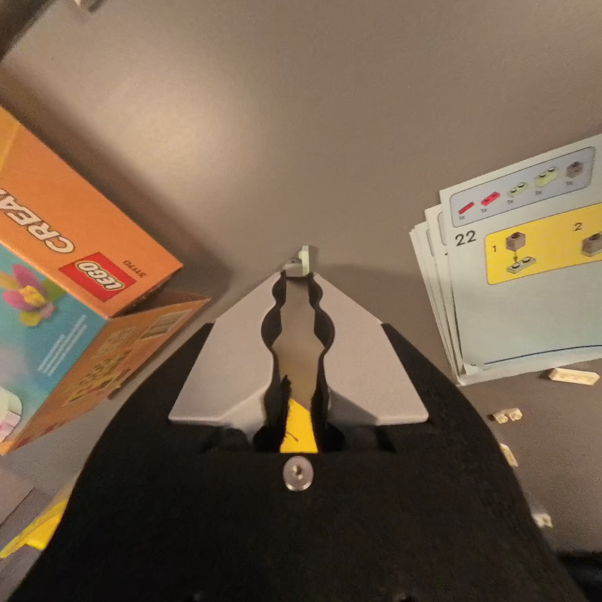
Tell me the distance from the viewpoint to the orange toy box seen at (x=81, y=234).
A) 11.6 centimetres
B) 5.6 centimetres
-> A)
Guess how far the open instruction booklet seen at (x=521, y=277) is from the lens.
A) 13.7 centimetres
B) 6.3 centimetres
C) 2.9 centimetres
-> A)
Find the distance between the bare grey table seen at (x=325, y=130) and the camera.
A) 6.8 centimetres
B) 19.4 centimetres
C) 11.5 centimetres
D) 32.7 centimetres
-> C)
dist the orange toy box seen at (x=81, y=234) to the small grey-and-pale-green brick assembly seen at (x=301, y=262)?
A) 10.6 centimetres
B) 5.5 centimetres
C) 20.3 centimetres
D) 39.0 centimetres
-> A)
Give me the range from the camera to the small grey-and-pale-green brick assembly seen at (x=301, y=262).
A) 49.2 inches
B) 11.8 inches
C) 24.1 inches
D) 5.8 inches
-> D)
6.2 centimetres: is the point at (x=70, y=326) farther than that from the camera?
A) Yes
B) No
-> A)
